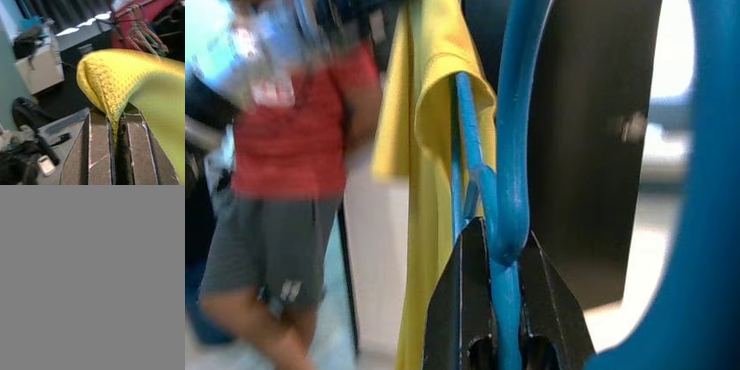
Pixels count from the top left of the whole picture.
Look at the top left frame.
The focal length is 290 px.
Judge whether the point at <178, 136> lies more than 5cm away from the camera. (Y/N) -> Y
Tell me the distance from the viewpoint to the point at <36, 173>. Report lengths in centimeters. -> 117.9cm
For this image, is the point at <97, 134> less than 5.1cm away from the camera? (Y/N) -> N
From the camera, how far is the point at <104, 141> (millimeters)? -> 81mm
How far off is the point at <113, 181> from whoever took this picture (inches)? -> 2.9in
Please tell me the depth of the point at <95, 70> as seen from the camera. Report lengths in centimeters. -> 10.0cm
